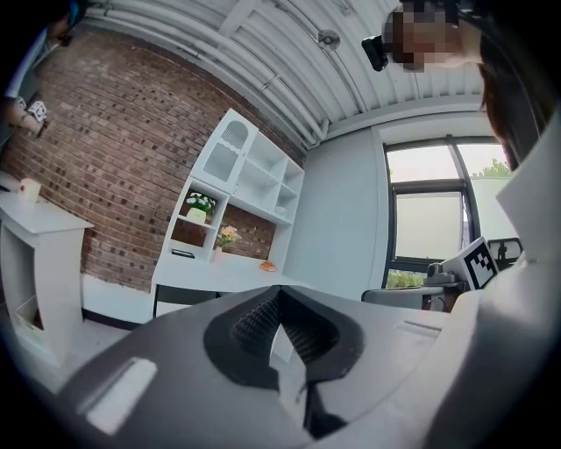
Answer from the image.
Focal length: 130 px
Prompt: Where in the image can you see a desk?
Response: x=220, y=276

